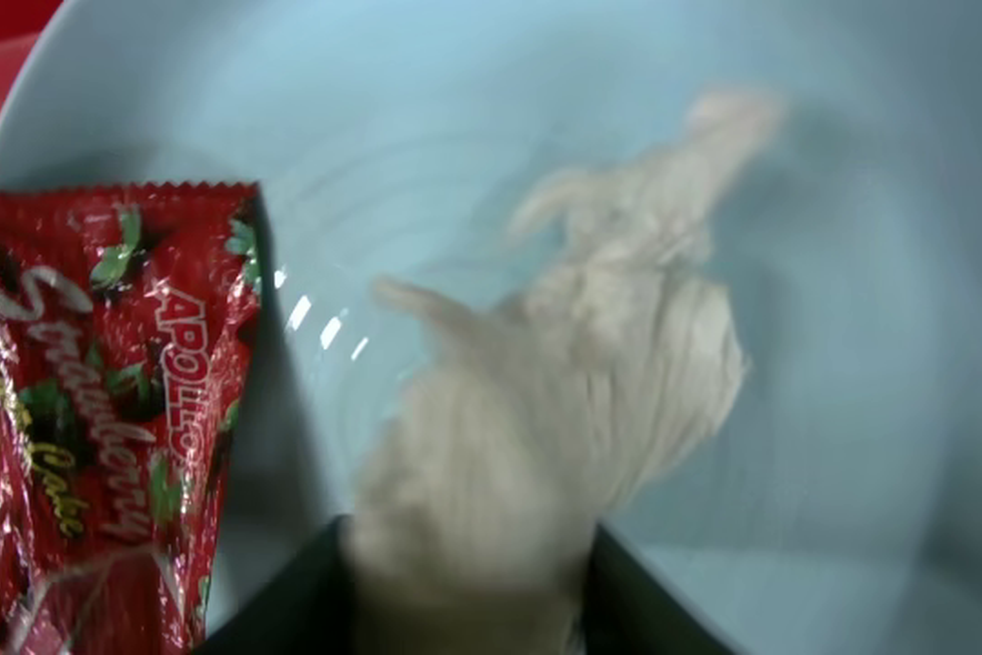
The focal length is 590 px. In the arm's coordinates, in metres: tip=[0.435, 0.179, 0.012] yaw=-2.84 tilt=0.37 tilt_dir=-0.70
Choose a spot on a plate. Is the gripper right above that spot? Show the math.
Plate: at (844, 528)
Where the gripper would land: (464, 543)
Gap right in the picture ≈ 0.061 m
Gap up in the picture ≈ 0.001 m
Picture right, in the arm's axes = (cos(yaw), sin(yaw)) = (cos(-2.84), sin(-2.84)) = (-0.955, -0.297)
Picture up, in the arm's axes = (-sin(yaw), cos(yaw)) = (0.297, -0.955)
Move = gap right × picture right + gap up × picture up = 0.061 × (-0.955, -0.297) + 0.001 × (0.297, -0.955) = (-0.058, -0.019) m
New position = tip + move = (0.435, 0.179) + (-0.058, -0.019) = (0.377, 0.160) m
Distance to move = √((-0.058)² + (-0.019)²) = 0.061 m
Lined up (within 0.02 m)? 0.061 ≥ 0.02, so no
